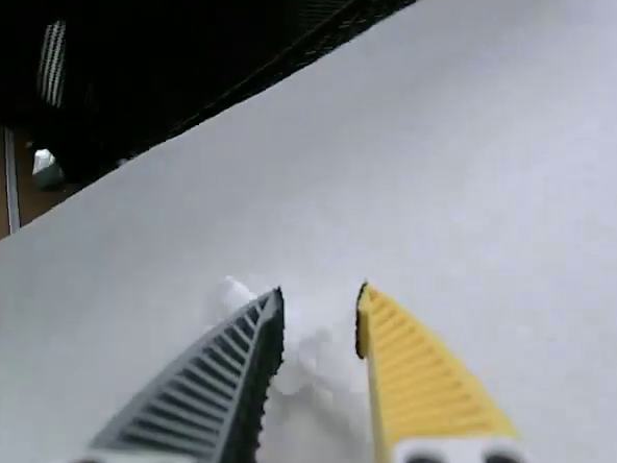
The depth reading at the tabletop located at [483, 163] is 16.3cm.
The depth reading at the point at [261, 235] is 17.2cm.
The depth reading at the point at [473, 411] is 9.1cm.
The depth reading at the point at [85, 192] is 20.8cm.
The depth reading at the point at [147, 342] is 16.2cm.
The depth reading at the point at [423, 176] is 16.7cm.
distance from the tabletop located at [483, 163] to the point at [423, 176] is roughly 2.1cm
